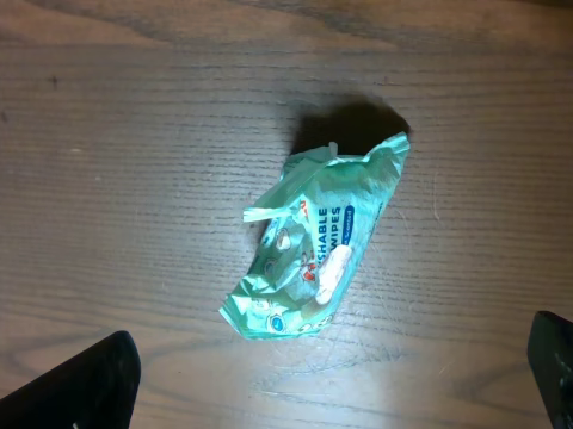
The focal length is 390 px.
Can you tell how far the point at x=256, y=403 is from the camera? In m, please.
0.289 m
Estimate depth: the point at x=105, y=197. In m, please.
0.225 m
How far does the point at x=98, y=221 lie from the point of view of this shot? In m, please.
0.233 m
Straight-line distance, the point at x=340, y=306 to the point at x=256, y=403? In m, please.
0.114 m
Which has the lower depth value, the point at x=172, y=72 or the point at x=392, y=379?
the point at x=172, y=72
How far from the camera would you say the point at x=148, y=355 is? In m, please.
0.282 m
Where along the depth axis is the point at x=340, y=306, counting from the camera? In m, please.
0.234 m
